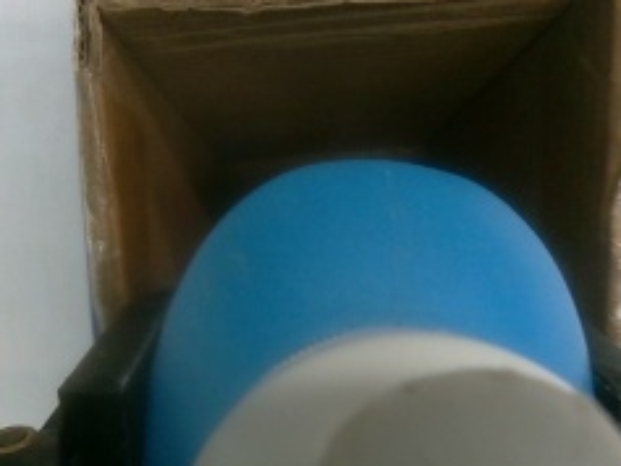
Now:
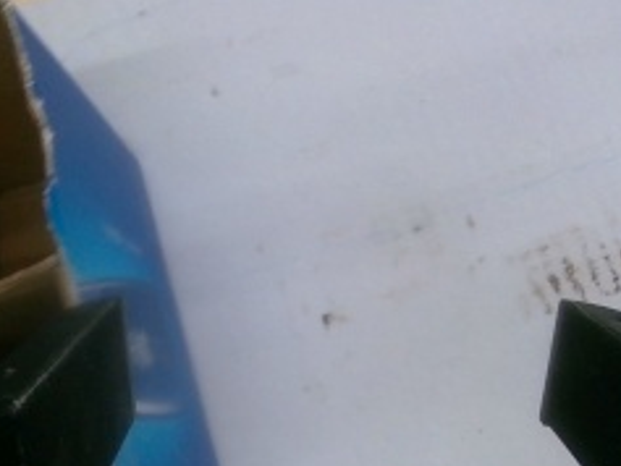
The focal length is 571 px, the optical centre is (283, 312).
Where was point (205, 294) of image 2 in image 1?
hidden
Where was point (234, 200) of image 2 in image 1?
hidden
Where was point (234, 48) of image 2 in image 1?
out of view
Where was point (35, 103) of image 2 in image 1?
out of view
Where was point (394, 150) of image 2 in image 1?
out of view
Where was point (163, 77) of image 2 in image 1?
out of view
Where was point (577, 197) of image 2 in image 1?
out of view
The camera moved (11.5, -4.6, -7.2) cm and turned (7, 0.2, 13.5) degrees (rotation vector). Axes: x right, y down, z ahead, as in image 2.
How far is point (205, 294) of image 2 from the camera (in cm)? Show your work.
Same point in image 1: hidden, so can't triangulate
Estimated depth ≈ 34.0 cm
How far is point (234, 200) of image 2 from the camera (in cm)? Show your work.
Same point in image 1: hidden, so can't triangulate
Estimated depth ≈ 34.3 cm
